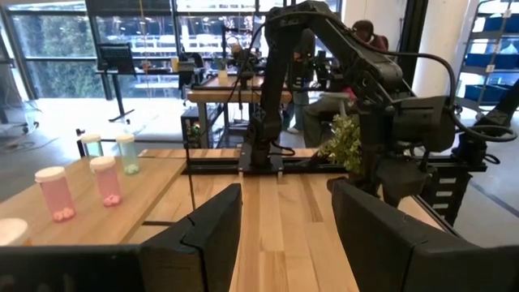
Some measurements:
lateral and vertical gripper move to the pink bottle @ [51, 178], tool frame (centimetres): 24.2 to the left and 7.3 down
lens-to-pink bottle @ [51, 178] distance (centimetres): 28.5
